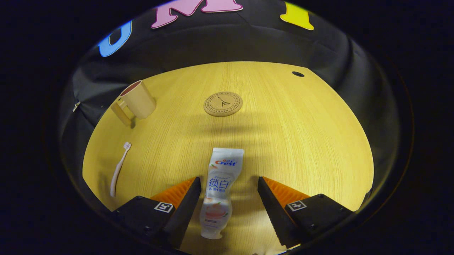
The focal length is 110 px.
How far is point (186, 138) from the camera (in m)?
0.22
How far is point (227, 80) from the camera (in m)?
0.35
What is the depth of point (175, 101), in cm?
30.4
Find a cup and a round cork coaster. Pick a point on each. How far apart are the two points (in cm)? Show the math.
Cup: at (136, 97), depth ≈ 20.9 cm
Round cork coaster: at (222, 105), depth ≈ 26.8 cm
Gap across the image ≈ 22.3 cm
Depth gap = 26.8 − 20.9 = 5.9 cm
Distance = √(gap across the image² + depth gap²) = √(22.3² + 5.9²) = 23.1 cm
